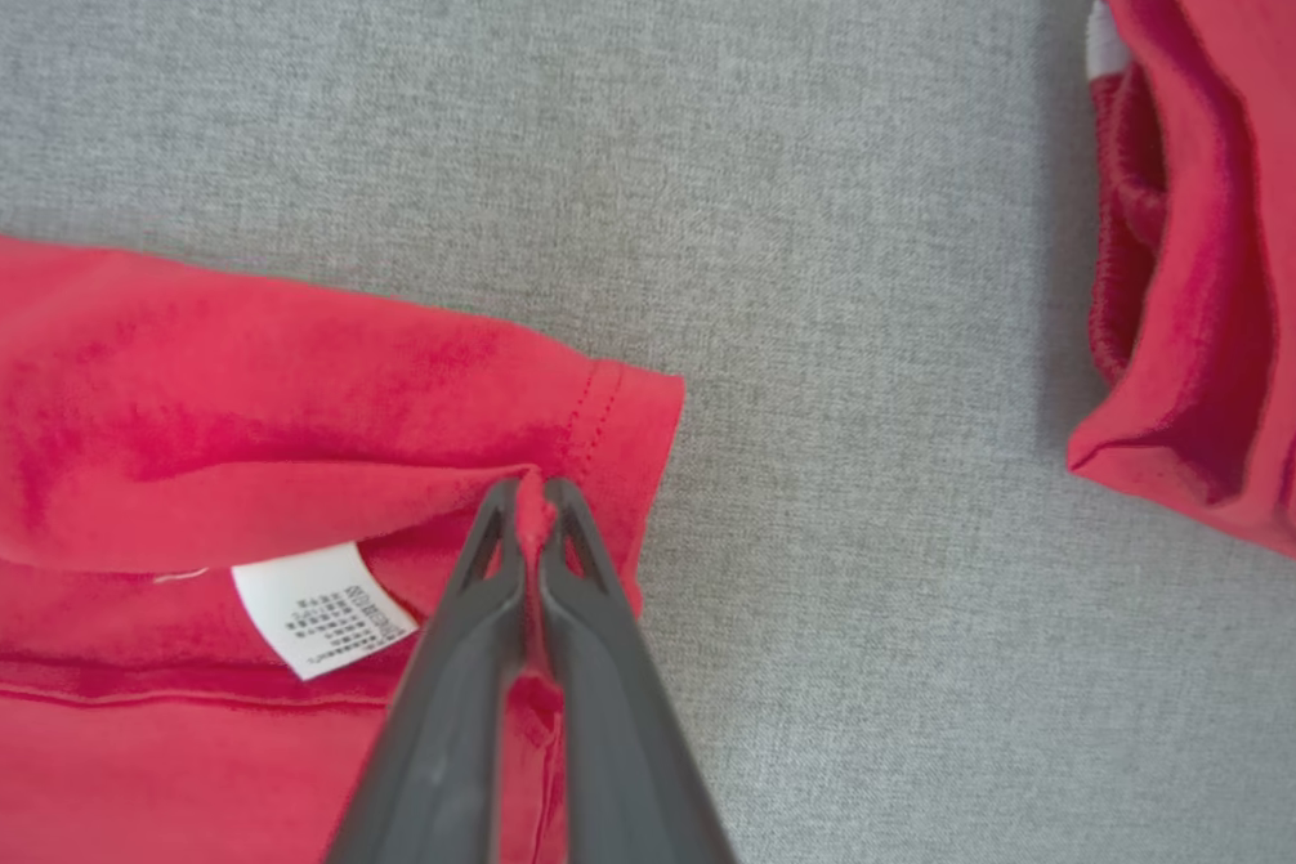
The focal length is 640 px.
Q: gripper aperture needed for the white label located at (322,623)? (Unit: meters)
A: Somewhere near 0.026 m.
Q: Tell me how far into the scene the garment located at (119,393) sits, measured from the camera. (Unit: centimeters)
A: The garment located at (119,393) sits about 11.8 cm away.
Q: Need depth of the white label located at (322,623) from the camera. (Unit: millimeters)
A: Close to 124 mm.
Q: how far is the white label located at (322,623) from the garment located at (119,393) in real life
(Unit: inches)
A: Around 2.3 in.
